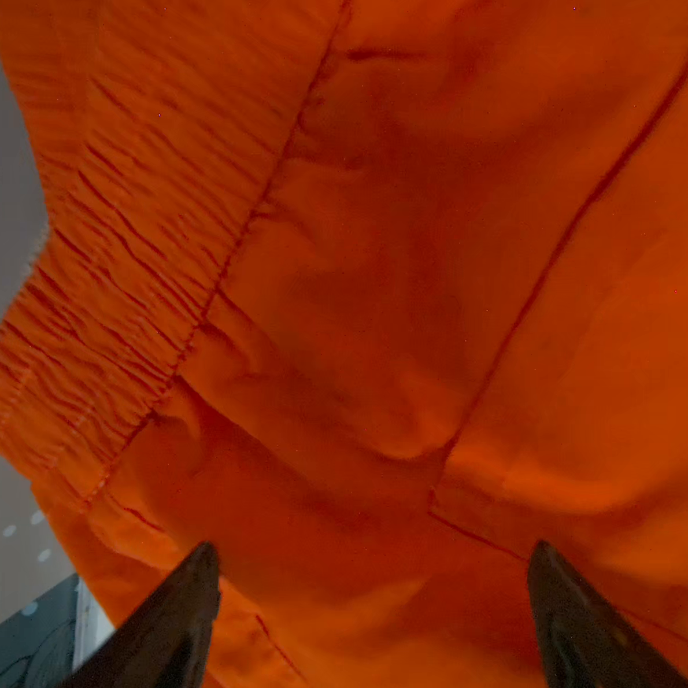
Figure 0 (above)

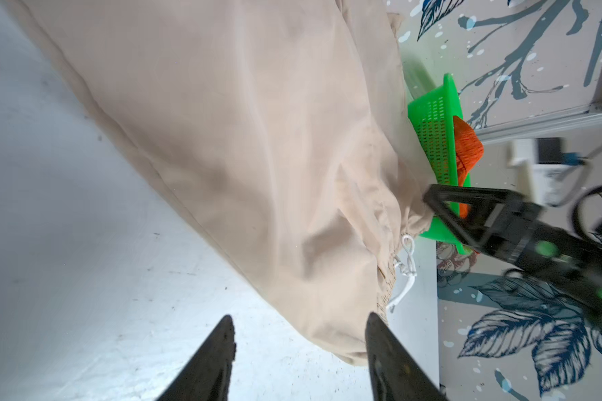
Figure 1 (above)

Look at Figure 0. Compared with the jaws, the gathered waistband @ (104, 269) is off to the left.
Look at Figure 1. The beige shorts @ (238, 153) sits 6.2 inches from the camera.
